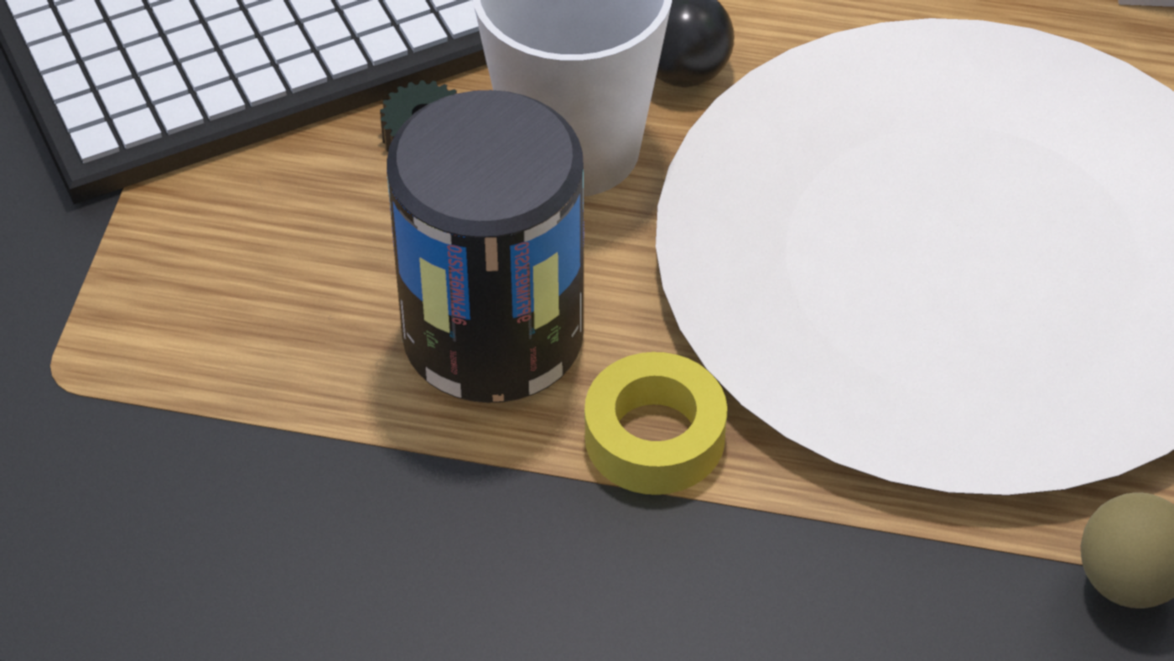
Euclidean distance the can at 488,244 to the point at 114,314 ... 7.6 inches
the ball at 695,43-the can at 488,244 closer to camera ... the can
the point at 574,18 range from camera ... 43.4 inches
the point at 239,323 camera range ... 41.7 inches
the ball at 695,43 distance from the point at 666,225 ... 3.5 inches
